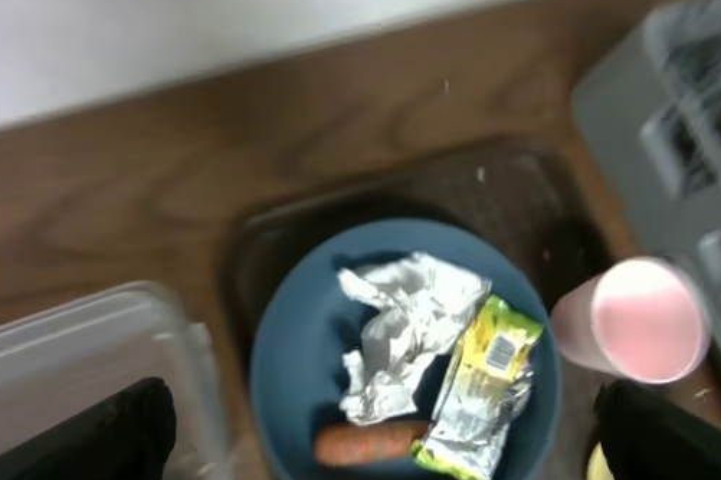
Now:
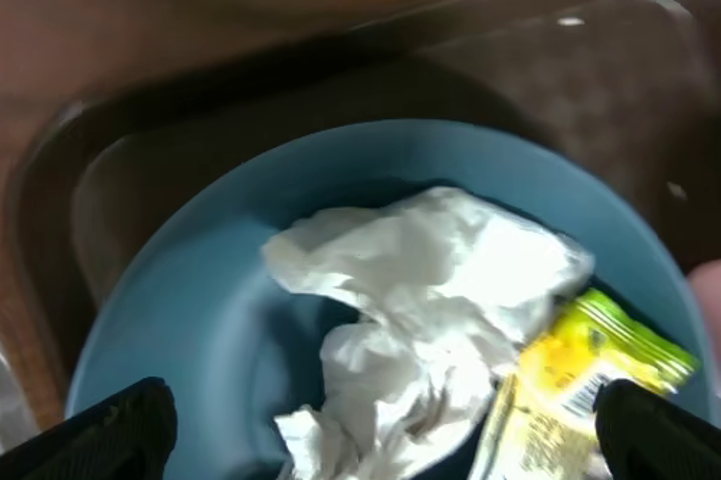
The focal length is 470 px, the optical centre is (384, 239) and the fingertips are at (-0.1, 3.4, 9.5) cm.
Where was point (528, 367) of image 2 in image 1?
[467, 340]
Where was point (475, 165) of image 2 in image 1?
[434, 241]
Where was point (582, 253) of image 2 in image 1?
[486, 280]
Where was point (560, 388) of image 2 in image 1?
[484, 351]
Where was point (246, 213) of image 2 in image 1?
[328, 263]
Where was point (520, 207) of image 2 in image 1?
[456, 260]
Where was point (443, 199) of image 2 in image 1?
[420, 256]
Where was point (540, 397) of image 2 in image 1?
[475, 357]
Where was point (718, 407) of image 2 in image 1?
[557, 355]
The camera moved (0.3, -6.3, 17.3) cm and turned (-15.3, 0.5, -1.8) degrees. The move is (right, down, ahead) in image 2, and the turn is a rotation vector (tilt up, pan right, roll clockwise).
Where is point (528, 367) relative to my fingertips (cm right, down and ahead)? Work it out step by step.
Match in image 1: (467, 340)
Lens distortion: small
Corrected for the turn = (467, 340) rotated by (15.3, -0.5, 1.8) degrees = (460, 215)
Parallax in y = 215 − 367 = -152 px
Pixels from centre = 215 − 239 = -24 px
Depth = (focal length × move down − pixels from centre × move ahead) / parallax = (470 × (-6.3) − (-24) × 17.3) / (-152) = (-2961 − (-415.2)) / (-152) = -2545.8 / (-152) = 16.7 cm
Right of the camera = (x − centre x) × depth / focal length = (528 − 384) × 16.7 / 470 = 5.1 cm
Down from the camera = (y − centre y) × depth / focal length = (367 − 239) × 16.7 / 470 = 4.5 cm
Offset = (right, down, depth) − fingertips = (5.1, 4.5, 16.7) − (-0.1, 3.4, 9.5) = (5.2, 1.1, 7.2) cm
Between the fingers? no
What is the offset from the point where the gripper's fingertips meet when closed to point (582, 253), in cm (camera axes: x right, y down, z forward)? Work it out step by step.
Match in image 1: (486, 280)
Lens distortion: small
Corrected for the turn = (486, 280) rotated by (15.3, -0.5, 1.8) degrees = (483, 157)
Parallax in x = 483 − 582 = -99 px
Pixels from centre = 483 − 384 = 99 px
Depth = (focal length × move right − pixels from centre × move ahead) / parallax = (470 × 0.3 − 99 × 17.3) / (-99) = (141 − 1712.7) / (-99) = -1571.7 / (-99) = 15.9 cm
Right of the camera = (x − centre x) × depth / focal length = (582 − 384) × 15.9 / 470 = 6.7 cm
Down from the camera = (y − centre y) × depth / focal length = (253 − 239) × 15.9 / 470 = 0.5 cm
Offset = (right, down, depth) − fingertips = (6.7, 0.5, 15.9) − (-0.1, 3.4, 9.5) = (6.8, -2.9, 6.4) cm
Between the fingers? no
